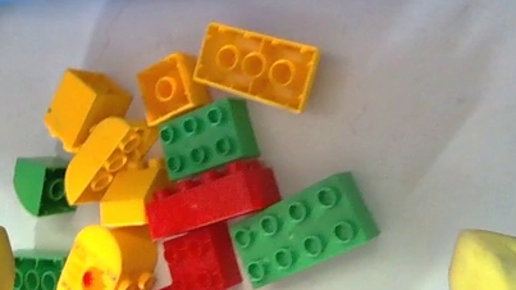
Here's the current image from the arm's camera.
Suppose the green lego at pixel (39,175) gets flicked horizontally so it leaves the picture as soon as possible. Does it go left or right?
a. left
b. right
a
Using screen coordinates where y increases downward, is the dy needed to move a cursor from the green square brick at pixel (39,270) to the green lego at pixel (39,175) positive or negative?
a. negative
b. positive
a
